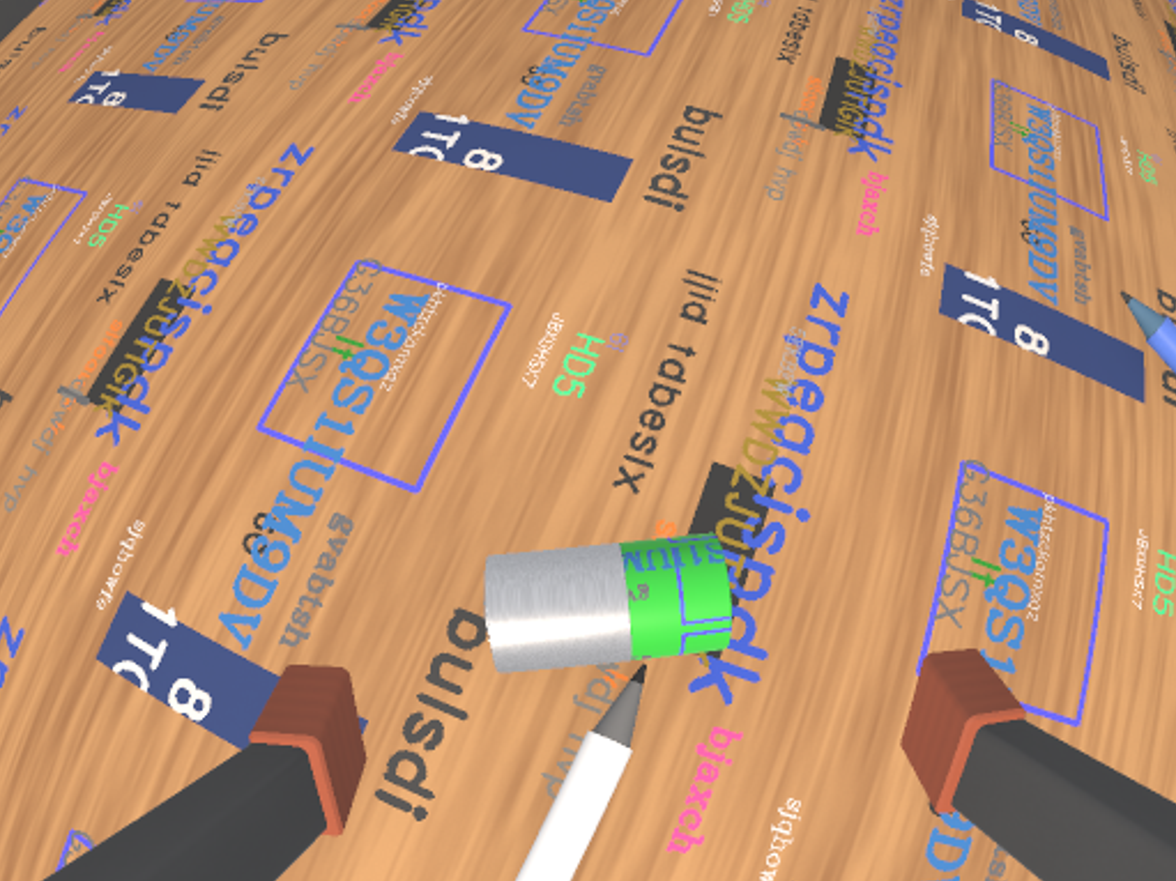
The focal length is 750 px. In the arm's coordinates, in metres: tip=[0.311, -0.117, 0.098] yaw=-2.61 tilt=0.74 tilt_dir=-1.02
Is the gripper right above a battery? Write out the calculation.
Battery: at (608, 603)
Going straight down, the gripper lands at: (625, 734)
Error right in the image ≈ -0.004 m
Error up in the image ≈ 0.025 m
Image right, in the arm's axes = (cos(yaw), sin(yaw)) = (cos(-2.61), sin(-2.61)) = (-0.862, -0.507)
Image up, in the arm's axes = (-sin(yaw), cos(yaw)) = (0.507, -0.862)
Move = error right × image right + error up × image up = -0.004 × (-0.862, -0.507) + 0.025 × (0.507, -0.862) = (0.016, -0.020) m
Target = tip + move = (0.311, -0.117) + (0.016, -0.020) = (0.327, -0.137) m
Length of the move = √(0.016² + (-0.020)²) = 0.026 m
Lined up (within 0.02 m)? 0.026 ≥ 0.02, so no
